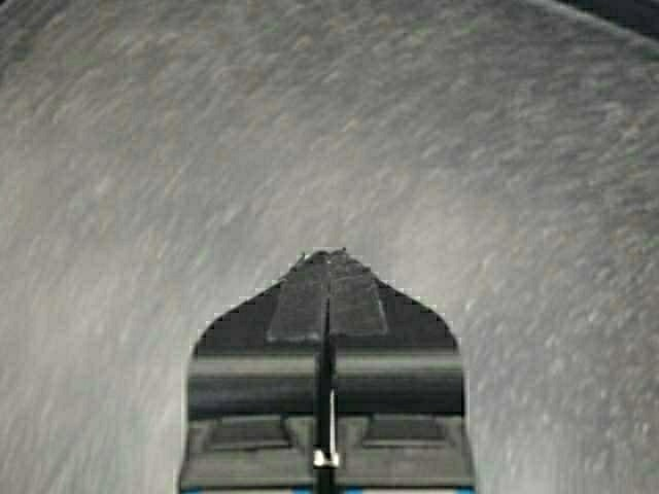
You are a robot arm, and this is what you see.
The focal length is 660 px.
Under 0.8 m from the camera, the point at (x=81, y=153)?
no

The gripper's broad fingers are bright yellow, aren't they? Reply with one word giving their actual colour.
Black

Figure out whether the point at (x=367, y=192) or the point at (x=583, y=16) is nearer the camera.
the point at (x=367, y=192)

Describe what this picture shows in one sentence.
A two-fingered black gripper with grey patches near its tips is seen from above over a grey speckled surface.

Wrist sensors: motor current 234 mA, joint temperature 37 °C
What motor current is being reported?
234 mA

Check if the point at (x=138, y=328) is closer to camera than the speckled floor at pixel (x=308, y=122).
yes

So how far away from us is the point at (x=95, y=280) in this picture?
1.17 m

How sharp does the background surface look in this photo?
It looks streaky and blurred.

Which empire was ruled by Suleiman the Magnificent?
The Ottoman Empire

